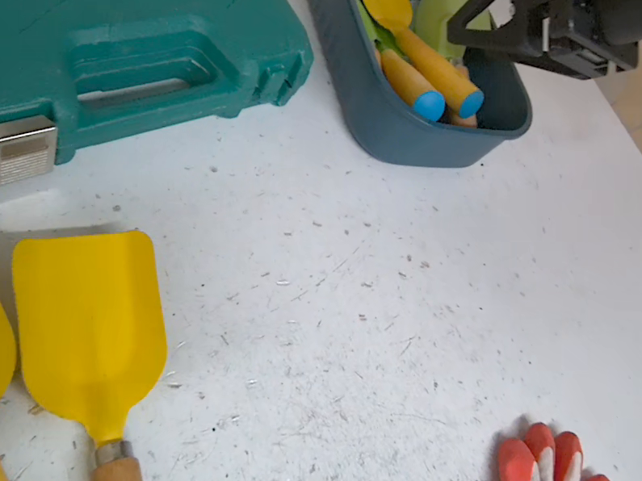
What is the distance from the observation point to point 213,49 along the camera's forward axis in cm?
34.7

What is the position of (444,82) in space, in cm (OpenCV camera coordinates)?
(10.2, -12.2, 44.2)

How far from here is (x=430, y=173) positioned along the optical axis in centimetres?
46.7

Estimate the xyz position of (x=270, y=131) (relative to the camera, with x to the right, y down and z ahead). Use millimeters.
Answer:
(-37, -77, 405)

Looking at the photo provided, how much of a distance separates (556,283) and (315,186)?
0.24 meters

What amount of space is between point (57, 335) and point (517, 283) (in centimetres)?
34.7

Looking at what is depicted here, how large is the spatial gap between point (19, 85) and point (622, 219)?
56.2 cm

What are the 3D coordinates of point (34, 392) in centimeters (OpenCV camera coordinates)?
(-13.6, 6.8, 25.9)

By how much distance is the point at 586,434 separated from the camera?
0.41m

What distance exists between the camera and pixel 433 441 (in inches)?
13.76

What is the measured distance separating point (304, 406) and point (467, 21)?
272mm

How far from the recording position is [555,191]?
54.1 cm

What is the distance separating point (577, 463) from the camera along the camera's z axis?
1.183 feet

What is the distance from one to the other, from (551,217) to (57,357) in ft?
1.43

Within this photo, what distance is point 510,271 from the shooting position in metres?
0.46

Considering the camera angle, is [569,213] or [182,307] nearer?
[182,307]

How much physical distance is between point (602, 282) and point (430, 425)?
0.851 feet

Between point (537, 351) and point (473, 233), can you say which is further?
point (473, 233)

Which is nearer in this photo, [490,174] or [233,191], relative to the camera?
[233,191]

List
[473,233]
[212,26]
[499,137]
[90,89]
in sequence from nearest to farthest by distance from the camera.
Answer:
[90,89], [212,26], [499,137], [473,233]

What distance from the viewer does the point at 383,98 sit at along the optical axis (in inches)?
15.47

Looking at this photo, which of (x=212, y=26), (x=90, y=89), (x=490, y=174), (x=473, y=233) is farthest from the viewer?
(x=490, y=174)

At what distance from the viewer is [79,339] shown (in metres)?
0.28
